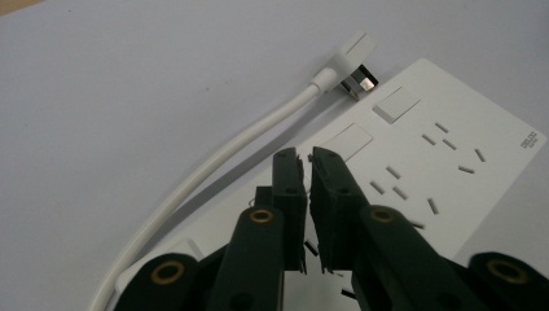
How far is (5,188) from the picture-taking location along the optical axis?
0.511ft

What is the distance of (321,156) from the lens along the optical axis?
100 millimetres

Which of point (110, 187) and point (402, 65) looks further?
point (402, 65)

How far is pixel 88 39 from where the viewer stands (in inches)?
8.69

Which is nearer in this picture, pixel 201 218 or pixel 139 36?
pixel 201 218

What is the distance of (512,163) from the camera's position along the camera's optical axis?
14.6 centimetres

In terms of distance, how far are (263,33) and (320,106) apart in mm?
87

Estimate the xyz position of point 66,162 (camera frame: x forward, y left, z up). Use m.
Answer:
(0.165, 0.123, -0.004)

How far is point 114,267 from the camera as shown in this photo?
0.132 m

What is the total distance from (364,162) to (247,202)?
62mm

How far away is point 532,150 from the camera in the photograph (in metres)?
0.151

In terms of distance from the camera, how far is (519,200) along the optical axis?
16.3 cm

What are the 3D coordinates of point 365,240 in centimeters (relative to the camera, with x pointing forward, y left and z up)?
(6.9, -2.2, -2.1)

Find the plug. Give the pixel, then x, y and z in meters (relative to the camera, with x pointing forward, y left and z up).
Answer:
(347, 61), at (0.172, -0.045, 0.058)

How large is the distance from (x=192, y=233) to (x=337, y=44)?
0.185 m

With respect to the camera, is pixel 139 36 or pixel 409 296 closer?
pixel 409 296

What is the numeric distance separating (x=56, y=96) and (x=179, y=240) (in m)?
0.151

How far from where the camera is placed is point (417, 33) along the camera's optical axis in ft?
0.783
